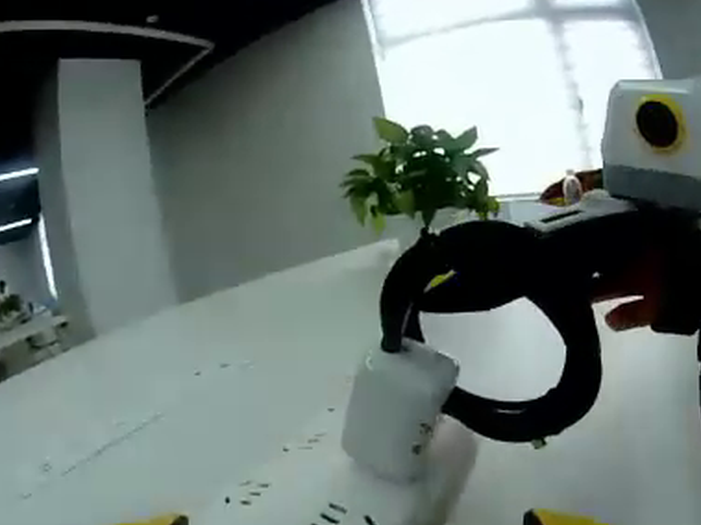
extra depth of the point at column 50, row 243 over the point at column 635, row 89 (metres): 2.11
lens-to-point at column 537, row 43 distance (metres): 1.87
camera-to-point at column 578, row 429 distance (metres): 0.19
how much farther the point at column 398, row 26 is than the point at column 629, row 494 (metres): 2.12
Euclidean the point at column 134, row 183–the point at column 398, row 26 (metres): 2.06
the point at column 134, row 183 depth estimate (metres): 2.43
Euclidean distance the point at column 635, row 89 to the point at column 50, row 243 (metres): 3.12
